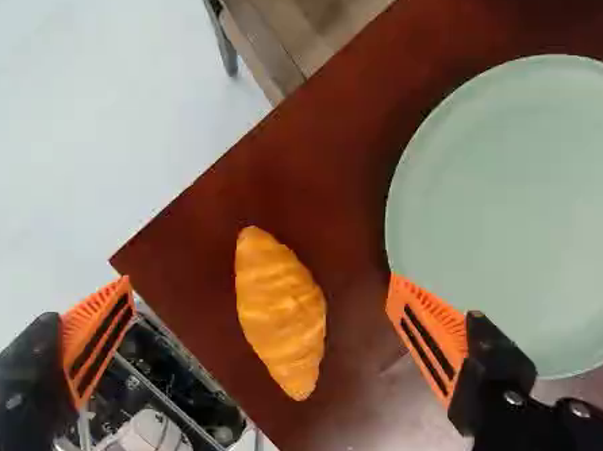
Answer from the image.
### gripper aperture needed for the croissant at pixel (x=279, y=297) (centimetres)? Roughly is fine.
7 centimetres

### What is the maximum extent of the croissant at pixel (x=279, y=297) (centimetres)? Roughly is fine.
11 centimetres

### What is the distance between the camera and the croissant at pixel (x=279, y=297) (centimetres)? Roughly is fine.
24 centimetres

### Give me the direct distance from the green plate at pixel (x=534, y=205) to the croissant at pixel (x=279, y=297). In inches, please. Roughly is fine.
9 inches

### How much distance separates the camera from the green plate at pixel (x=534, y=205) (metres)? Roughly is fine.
0.26 metres

